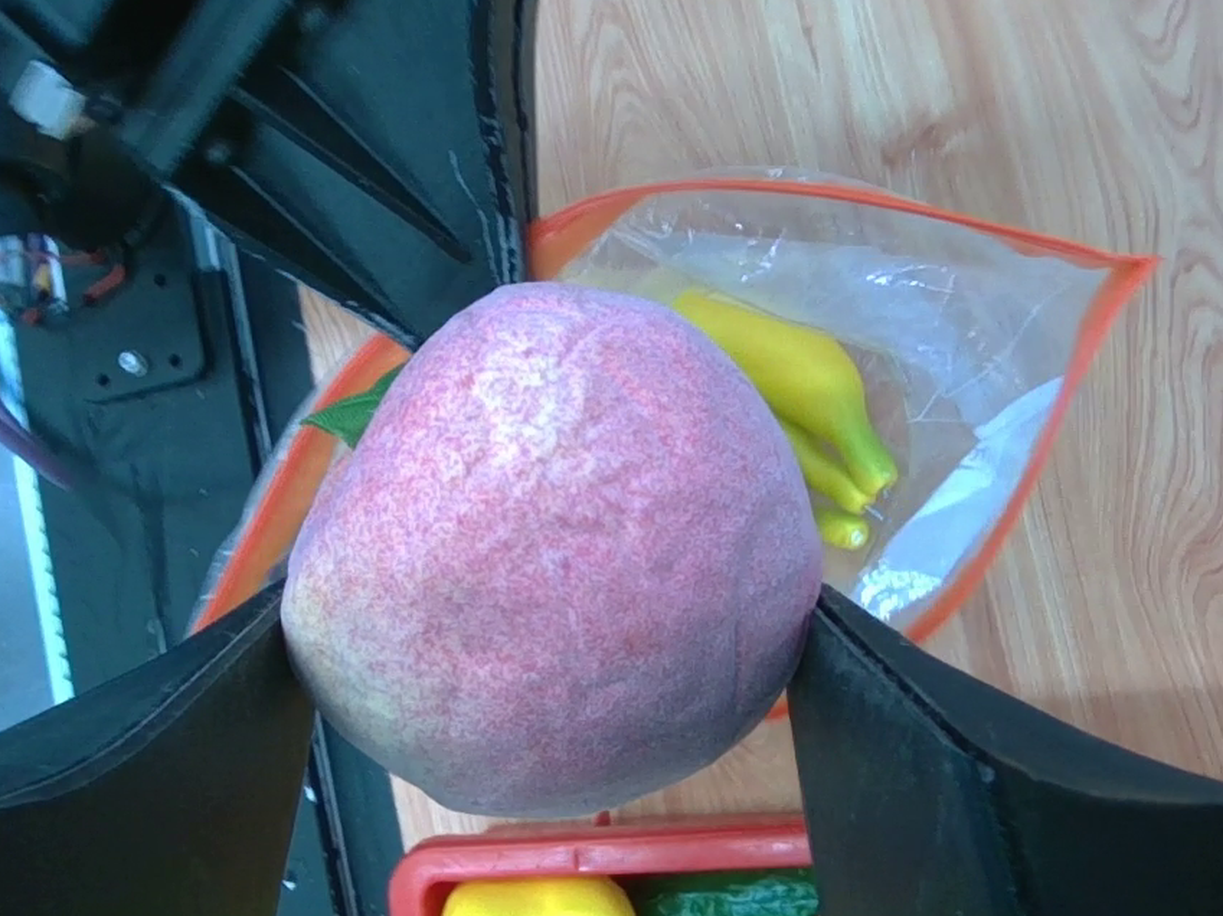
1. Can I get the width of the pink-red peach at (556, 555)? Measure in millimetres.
Maybe 64mm.
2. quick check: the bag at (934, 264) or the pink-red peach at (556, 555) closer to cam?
The pink-red peach, I think.
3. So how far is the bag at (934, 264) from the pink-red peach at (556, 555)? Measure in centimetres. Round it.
About 33cm, straight-line.
